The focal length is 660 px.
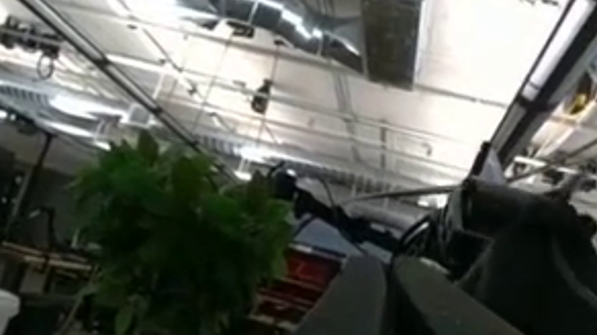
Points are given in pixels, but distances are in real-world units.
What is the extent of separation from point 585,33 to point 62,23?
3.75 meters

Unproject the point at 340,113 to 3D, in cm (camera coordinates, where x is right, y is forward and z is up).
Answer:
(35.3, 548.3, 44.8)

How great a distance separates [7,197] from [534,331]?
453.6cm

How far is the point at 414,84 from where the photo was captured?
170.07 inches

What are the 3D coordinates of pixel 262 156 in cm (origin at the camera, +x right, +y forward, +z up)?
(-29.9, 571.7, 9.7)

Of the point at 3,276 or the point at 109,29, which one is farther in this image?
the point at 109,29

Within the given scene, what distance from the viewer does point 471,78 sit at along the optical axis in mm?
4414

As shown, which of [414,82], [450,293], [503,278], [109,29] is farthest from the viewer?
[109,29]

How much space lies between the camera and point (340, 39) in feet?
13.39

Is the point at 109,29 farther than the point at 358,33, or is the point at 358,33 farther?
the point at 109,29

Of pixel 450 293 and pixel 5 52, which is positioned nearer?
pixel 450 293

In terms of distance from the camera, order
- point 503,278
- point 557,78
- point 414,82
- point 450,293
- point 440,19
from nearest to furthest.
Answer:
point 450,293 → point 503,278 → point 557,78 → point 440,19 → point 414,82

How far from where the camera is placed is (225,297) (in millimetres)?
613

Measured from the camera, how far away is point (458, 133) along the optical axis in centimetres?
518.5

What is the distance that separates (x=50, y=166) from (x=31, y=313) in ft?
5.10

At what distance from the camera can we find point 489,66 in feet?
13.77

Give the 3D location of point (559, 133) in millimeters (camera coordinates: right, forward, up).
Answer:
(1902, 4740, 246)

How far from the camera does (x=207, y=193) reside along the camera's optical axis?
590 mm

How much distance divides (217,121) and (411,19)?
2493mm

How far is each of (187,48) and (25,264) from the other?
2.04 metres

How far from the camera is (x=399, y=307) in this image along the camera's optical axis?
0.09m

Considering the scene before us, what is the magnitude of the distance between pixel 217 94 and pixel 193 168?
4999 millimetres

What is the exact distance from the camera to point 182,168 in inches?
23.16
